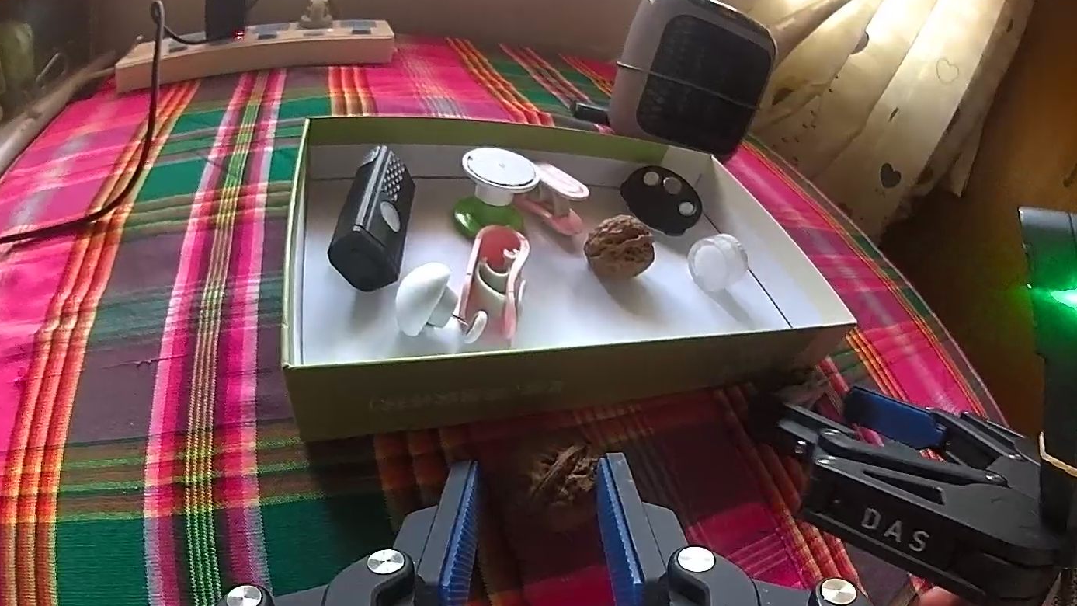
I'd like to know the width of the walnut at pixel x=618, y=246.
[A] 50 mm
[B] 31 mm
[B]
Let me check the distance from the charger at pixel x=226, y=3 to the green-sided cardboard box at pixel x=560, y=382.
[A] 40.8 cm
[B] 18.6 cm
[A]
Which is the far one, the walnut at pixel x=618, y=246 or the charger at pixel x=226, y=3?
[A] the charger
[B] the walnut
[A]
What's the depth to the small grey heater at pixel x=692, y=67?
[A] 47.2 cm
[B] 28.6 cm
[B]
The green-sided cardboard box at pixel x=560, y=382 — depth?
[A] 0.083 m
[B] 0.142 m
[B]
